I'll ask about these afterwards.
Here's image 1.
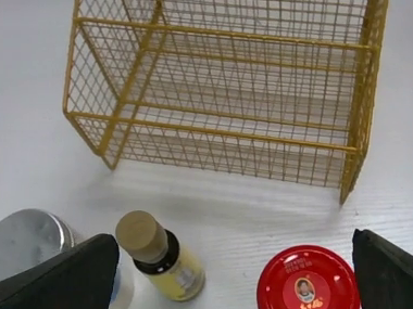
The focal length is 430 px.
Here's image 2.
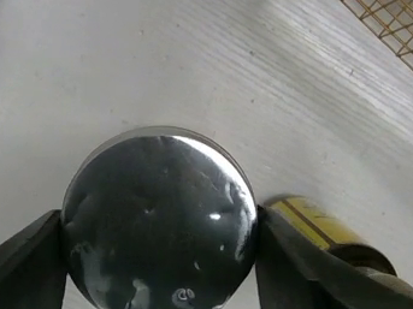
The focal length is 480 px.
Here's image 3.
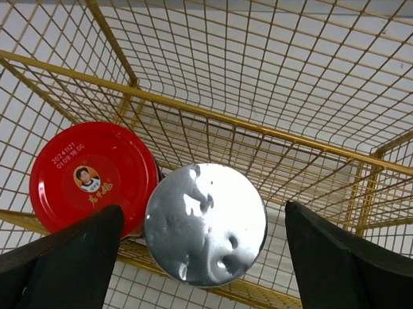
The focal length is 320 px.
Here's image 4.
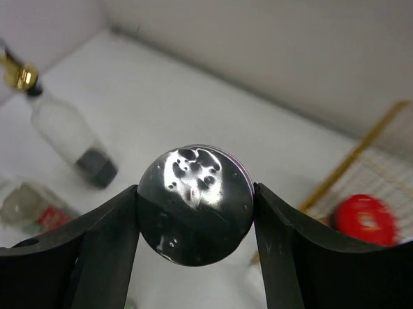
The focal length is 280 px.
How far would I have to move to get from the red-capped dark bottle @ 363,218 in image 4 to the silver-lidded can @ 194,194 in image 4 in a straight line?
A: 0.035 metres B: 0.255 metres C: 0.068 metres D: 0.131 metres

B: 0.255 metres

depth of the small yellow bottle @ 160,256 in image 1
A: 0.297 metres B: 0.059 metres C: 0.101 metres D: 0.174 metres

A: 0.297 metres

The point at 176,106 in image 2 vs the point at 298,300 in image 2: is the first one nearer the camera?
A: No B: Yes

A: No

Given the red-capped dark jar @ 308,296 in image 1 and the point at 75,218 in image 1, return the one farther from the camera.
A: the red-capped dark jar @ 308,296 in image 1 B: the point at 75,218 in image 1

B: the point at 75,218 in image 1

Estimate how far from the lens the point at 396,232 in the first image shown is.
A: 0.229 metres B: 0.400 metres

B: 0.400 metres

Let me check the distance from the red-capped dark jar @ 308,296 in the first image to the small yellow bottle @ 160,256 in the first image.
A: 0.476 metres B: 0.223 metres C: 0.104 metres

C: 0.104 metres

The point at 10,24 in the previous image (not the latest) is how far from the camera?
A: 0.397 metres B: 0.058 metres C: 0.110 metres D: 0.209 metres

A: 0.397 metres

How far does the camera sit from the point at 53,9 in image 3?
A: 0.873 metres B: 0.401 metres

B: 0.401 metres

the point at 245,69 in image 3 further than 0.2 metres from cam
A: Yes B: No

A: Yes

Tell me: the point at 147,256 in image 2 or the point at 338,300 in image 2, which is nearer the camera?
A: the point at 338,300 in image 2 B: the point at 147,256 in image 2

A: the point at 338,300 in image 2

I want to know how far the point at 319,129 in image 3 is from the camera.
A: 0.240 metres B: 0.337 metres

B: 0.337 metres

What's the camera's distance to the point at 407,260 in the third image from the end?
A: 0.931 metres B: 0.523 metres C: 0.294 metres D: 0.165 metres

C: 0.294 metres

